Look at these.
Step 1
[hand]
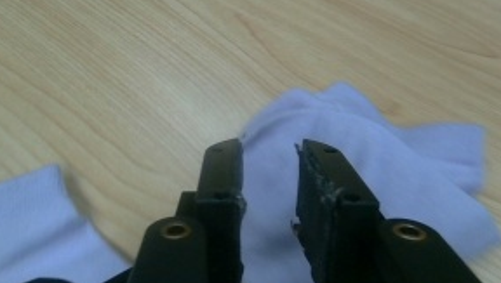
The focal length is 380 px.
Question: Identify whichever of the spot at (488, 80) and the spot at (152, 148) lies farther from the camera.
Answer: the spot at (488, 80)

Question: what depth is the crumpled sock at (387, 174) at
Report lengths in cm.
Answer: 16.3 cm

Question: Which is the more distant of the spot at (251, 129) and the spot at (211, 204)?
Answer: the spot at (251, 129)

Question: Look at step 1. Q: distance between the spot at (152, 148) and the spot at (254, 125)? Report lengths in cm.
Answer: 4.8 cm

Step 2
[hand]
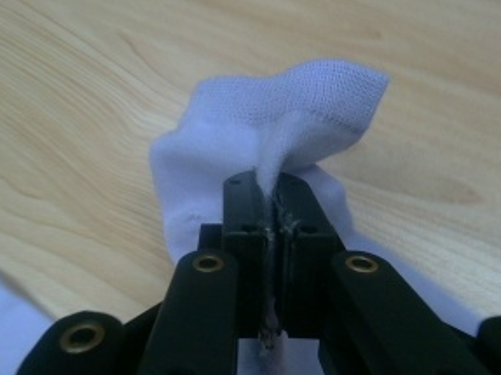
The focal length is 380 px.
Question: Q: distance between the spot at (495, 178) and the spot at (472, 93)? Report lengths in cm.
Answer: 4.3 cm

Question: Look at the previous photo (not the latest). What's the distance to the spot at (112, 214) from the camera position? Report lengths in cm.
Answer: 15.2 cm

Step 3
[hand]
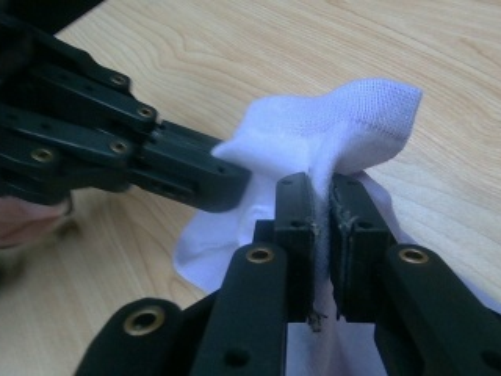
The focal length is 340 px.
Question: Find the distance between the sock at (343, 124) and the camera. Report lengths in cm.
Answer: 9.2 cm

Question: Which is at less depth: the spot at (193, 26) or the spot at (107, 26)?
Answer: the spot at (193, 26)

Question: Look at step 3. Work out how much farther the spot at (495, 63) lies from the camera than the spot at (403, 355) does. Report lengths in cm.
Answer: 12.6 cm

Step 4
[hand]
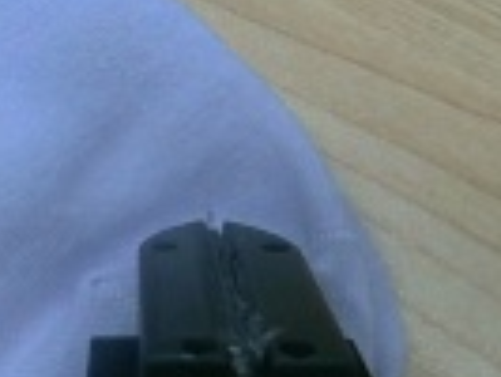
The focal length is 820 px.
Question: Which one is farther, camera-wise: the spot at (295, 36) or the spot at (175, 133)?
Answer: the spot at (295, 36)

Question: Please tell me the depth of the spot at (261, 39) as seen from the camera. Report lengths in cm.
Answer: 14.7 cm

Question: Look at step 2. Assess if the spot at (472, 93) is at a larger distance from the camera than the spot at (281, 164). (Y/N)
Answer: Y

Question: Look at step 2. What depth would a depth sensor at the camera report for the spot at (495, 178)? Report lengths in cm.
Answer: 15.9 cm

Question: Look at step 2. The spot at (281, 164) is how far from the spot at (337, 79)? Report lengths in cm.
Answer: 2.5 cm

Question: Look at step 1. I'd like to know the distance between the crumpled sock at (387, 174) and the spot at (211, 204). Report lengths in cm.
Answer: 11.0 cm

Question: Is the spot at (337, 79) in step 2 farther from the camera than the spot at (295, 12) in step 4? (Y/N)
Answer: N

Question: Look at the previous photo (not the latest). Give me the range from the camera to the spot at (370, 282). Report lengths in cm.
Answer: 7.3 cm

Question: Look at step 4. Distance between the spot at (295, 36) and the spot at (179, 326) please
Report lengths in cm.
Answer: 8.2 cm

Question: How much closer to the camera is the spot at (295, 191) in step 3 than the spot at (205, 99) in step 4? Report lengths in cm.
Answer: 2.1 cm

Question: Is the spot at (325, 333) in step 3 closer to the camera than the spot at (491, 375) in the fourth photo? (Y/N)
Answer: Y

